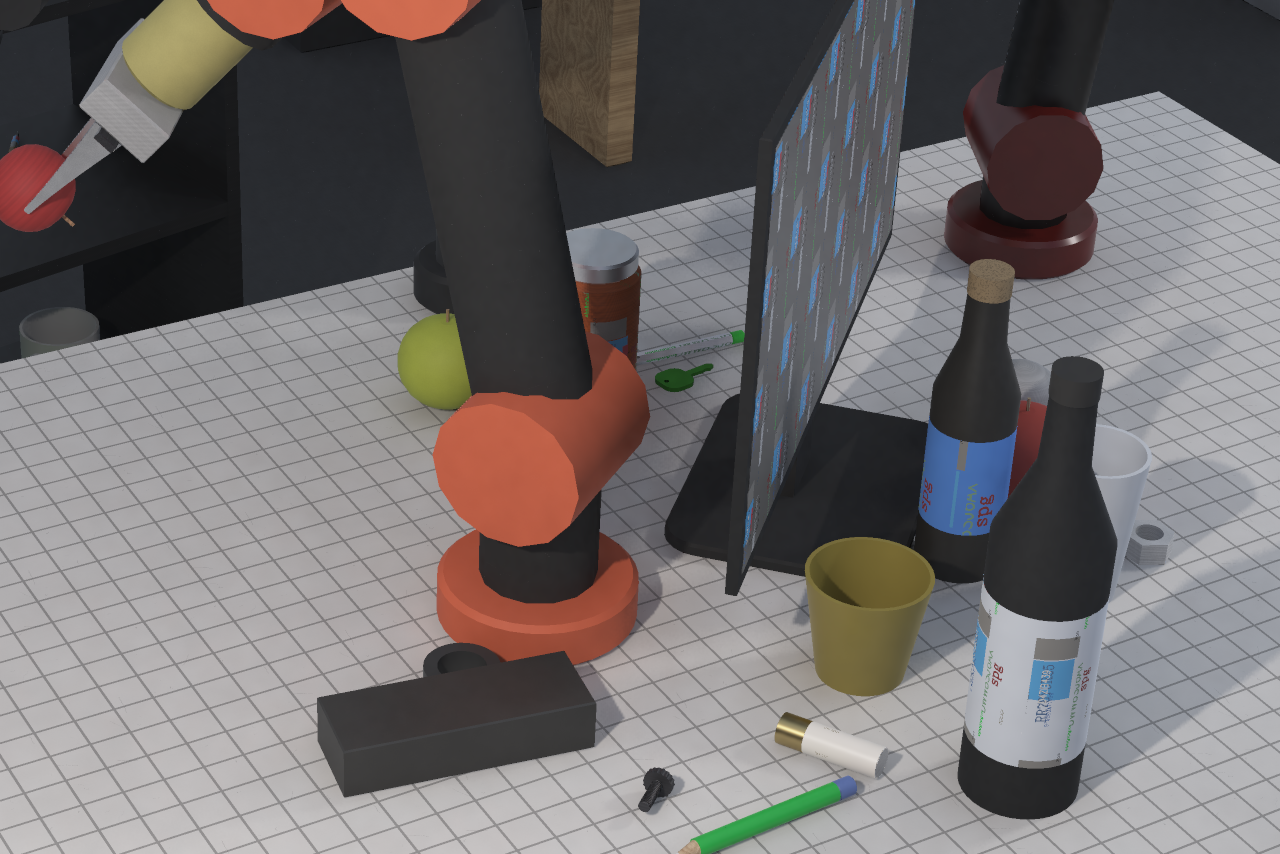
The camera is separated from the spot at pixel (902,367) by 2.3m.
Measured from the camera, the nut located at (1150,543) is 2.0m away.
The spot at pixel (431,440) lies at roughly 2.1m from the camera.
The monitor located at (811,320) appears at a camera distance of 1.9m.
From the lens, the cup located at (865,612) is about 1.8m away.
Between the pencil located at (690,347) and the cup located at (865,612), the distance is 0.5m.
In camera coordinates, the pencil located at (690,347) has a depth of 2.3m.
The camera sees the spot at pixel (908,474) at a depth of 2.1m.
